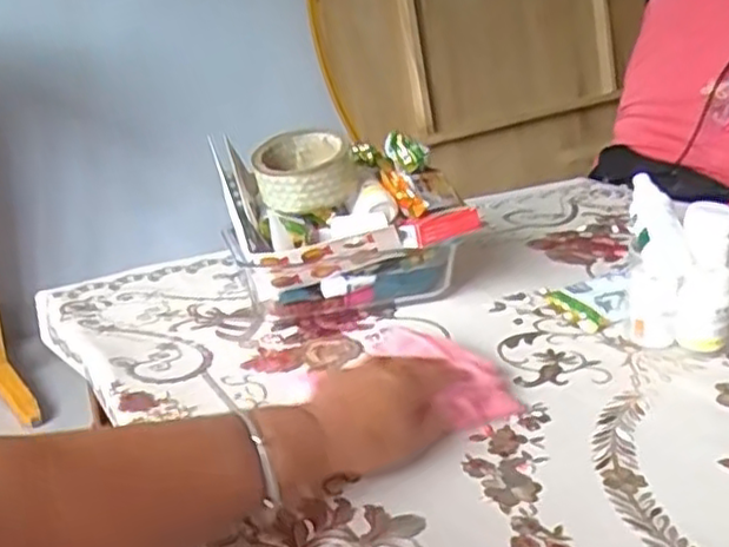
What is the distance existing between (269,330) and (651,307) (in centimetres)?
32.5

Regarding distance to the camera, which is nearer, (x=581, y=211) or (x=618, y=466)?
(x=618, y=466)

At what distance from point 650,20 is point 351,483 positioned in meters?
1.16

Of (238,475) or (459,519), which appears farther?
(459,519)

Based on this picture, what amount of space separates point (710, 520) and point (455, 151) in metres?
1.78

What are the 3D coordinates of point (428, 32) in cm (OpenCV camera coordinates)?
(20.2, -77.1, 251.4)

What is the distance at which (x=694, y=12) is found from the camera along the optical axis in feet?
4.09

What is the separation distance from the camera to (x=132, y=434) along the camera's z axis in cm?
37.6

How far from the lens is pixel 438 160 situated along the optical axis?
212.9 centimetres

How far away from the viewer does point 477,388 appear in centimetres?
55.6

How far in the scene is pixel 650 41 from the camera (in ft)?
4.34

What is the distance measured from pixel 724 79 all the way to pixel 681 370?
28.93 inches

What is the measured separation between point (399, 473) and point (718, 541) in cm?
18.2

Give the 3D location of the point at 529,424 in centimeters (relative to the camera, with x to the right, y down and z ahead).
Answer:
(11.4, 10.5, 54.7)

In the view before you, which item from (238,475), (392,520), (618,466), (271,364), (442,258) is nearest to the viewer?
(238,475)

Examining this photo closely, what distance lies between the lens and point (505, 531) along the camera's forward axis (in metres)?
0.45

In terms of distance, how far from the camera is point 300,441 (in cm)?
45.6

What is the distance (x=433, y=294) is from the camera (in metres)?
0.75

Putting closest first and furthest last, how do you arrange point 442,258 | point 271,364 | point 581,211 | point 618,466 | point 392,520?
point 392,520, point 618,466, point 271,364, point 442,258, point 581,211

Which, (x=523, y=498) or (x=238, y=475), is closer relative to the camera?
(x=238, y=475)

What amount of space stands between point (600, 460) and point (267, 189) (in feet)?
1.13

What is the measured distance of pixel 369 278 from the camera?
2.364 ft

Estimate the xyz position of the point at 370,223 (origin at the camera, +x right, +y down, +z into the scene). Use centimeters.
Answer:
(0.5, -4.4, 68.9)
